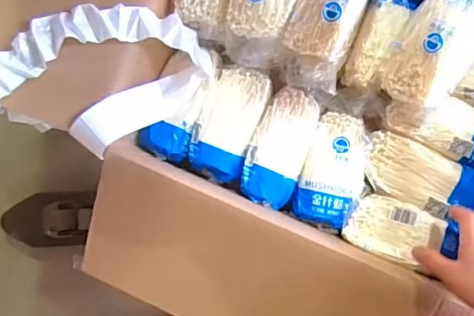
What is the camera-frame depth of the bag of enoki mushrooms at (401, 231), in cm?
59.1
